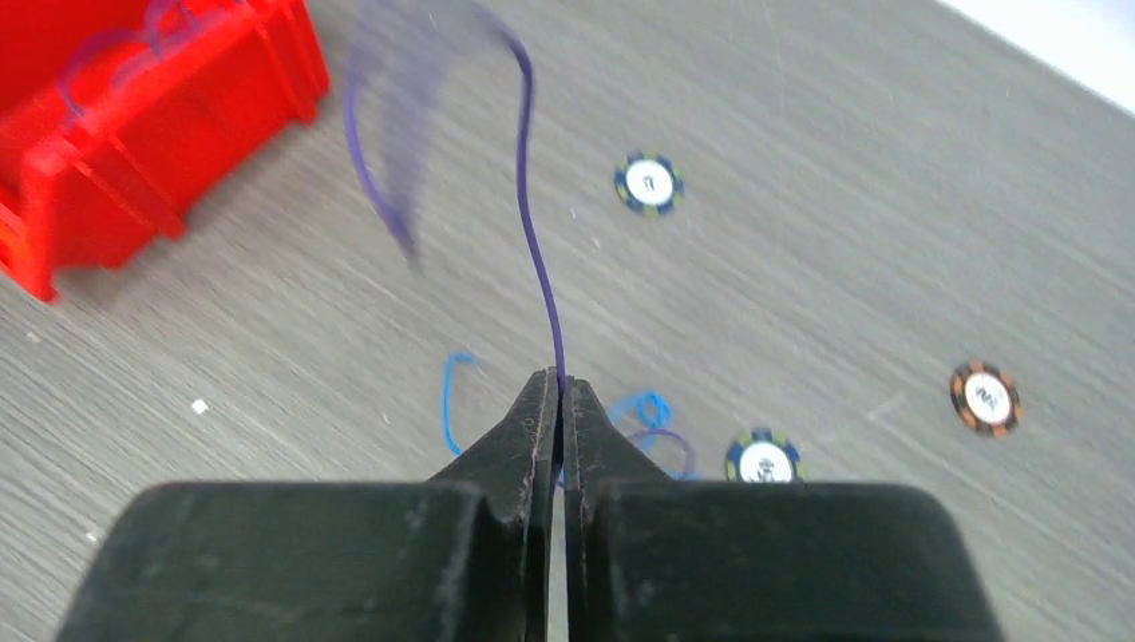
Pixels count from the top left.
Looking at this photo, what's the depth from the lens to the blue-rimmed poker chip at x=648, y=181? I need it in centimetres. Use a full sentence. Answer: The camera is 33.3 cm from the blue-rimmed poker chip at x=648, y=181.
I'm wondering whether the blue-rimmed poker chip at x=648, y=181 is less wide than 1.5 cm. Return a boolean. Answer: false
